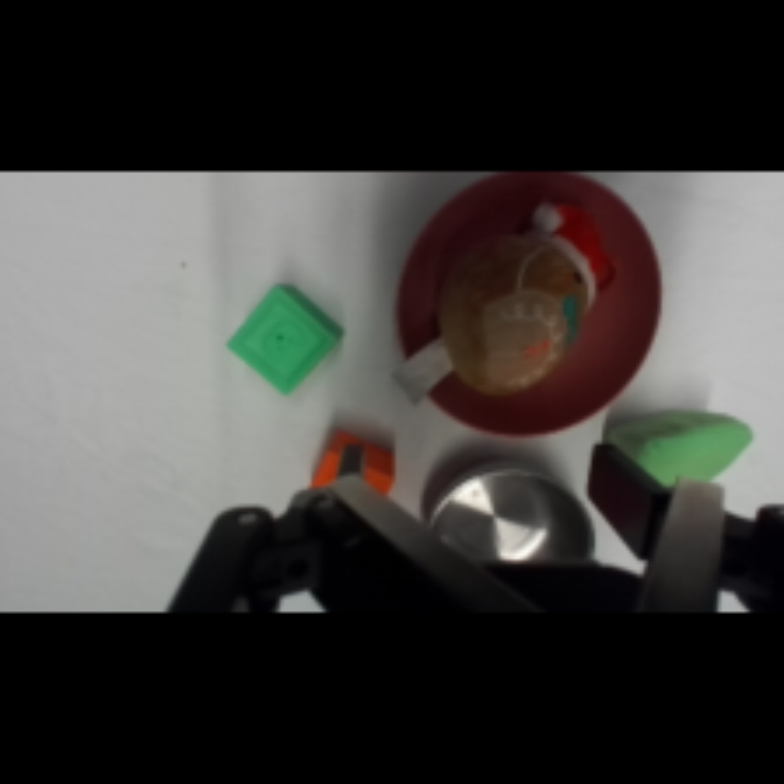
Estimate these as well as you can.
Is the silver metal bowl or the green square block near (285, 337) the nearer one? The green square block
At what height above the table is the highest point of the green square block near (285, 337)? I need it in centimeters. Approximately 4.8 cm
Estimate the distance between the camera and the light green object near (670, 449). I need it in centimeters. Approximately 31.6 cm
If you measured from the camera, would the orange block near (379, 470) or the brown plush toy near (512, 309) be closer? The brown plush toy
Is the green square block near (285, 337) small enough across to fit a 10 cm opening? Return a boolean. True
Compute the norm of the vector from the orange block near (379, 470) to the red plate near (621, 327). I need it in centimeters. Approximately 21.2 cm
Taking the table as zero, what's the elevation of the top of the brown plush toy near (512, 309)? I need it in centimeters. Approximately 8.6 cm
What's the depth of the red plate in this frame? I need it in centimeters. Approximately 31.8 cm
